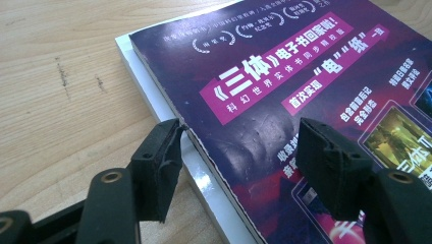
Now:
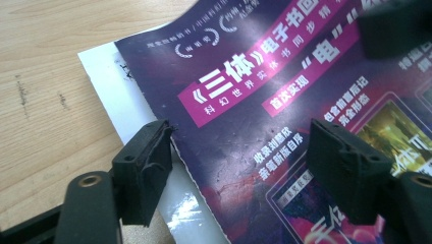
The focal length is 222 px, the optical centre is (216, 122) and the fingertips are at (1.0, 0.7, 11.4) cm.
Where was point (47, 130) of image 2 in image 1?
[88, 111]
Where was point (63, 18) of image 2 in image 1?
[95, 2]
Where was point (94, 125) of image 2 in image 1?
[130, 108]
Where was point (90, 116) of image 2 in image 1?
[126, 100]
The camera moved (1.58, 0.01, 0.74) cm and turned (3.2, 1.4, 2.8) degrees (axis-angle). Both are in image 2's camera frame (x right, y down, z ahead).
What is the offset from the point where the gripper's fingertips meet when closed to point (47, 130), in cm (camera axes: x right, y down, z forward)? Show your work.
Match in image 1: (88, 111)
Lens distortion: small
Corrected for the turn = (88, 111) rotated by (-3.2, -1.4, -2.8) degrees = (81, 130)
Disparity in x = 81 - 47 = 34 px
Pixels from centre = 81 - 216 = -135 px
Depth = (focal length * move right - pixels from centre * move ahead) / disparity = (222 * 1.58 - (-135) * 0.74) / 34 = (350.76 - (-99.9)) / 34 = 450.66 / 34 = 13.3 cm
Right of the camera = (x - centre x) * depth / focal length = (47 - 216) * 13.3 / 222 = -10.1 cm
Down from the camera = (y - centre y) * depth / focal length = (130 - 122) * 13.3 / 222 = 0.5 cm
Offset = (right, down, depth) - fingertips = (-10.1, 0.5, 13.3) - (1.0, 0.7, 11.4) = (-11.1, -0.2, 1.9) cm
Between the fingers? no
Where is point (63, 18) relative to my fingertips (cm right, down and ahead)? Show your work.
Match in image 1: (95, 2)
Lens distortion: small
Corrected for the turn = (95, 2) rotated by (-3.2, -1.4, -2.8) degrees = (86, 22)
Disparity in x = 86 - 63 = 23 px
Pixels from centre = 86 - 216 = -130 px
Depth = (focal length * move right - pixels from centre * move ahead) / disparity = (222 * 1.58 - (-130) * 0.74) / 23 = (350.76 - (-96.2)) / 23 = 446.96 / 23 = 19.4 cm
Right of the camera: about -13.5 cm
Down from the camera: about -9.2 cm
Offset = (right, down, depth) - fingertips = (-13.5, -9.2, 19.4) - (1.0, 0.7, 11.4) = (-14.5, -9.9, 8.0) cm
Between the fingers? no
